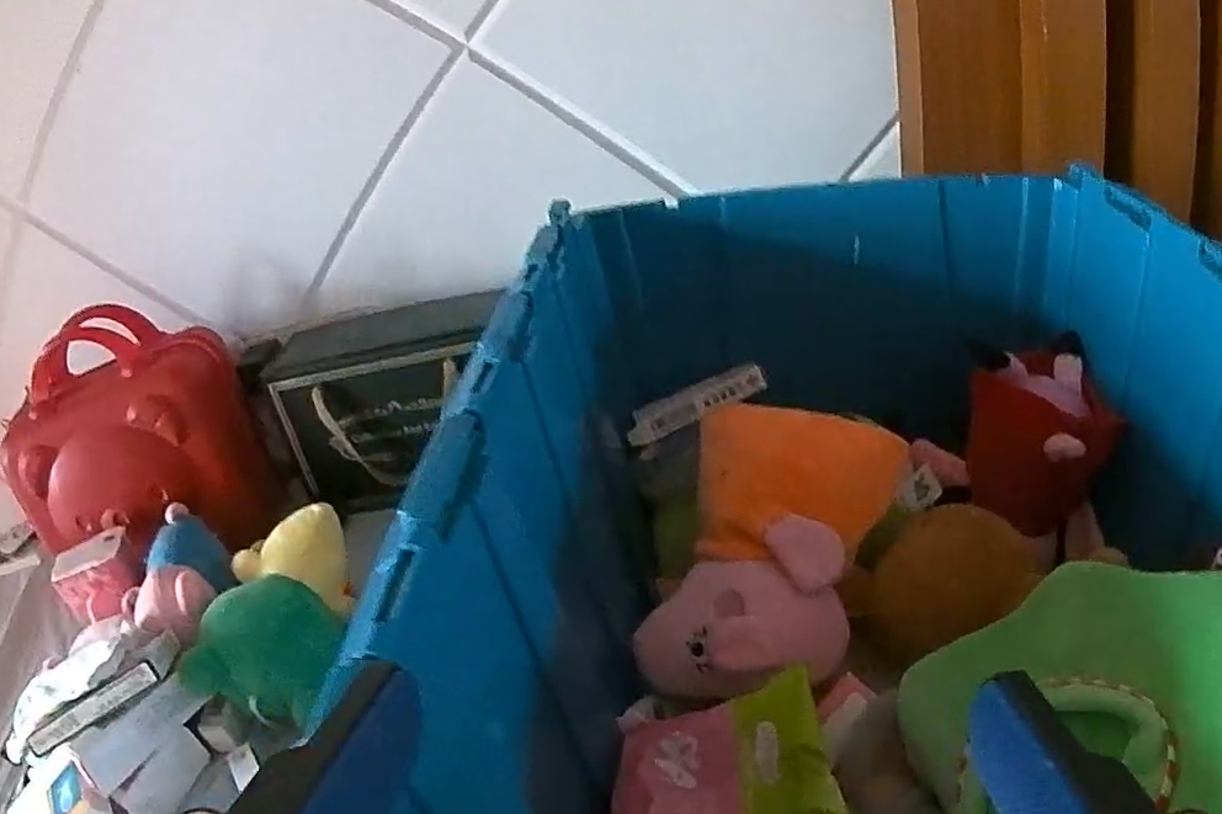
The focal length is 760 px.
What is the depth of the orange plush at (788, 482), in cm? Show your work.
Real size ≈ 12.0 cm
Opposite edges: (697, 480), (900, 486)
Size in pixels = sqrt((900 - 697)^2 + (486 - 480)^2) = 203 px
Depth = focal length * real size / size in pixels = 760 * 12.0 / 203 = 44.9 cm
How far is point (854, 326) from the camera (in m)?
0.553
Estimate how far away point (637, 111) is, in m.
0.709
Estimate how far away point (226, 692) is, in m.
0.476
